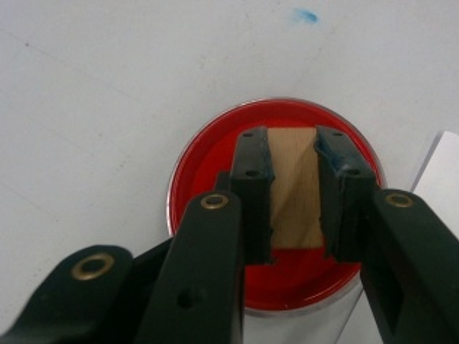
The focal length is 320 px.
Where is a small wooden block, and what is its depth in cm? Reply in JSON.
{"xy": [293, 181], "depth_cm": 9.2}
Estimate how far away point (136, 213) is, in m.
0.13
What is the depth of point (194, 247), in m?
0.06
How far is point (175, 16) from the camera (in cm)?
15.3
